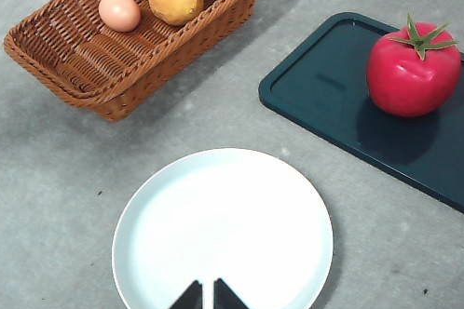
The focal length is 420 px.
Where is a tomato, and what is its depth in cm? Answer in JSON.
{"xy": [415, 62], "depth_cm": 35.1}
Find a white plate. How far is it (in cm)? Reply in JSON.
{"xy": [234, 216], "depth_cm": 37.7}
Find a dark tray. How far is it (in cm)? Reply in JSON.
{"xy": [442, 152], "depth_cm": 37.2}
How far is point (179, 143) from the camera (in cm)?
43.8
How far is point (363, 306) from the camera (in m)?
0.320
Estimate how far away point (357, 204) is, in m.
0.366
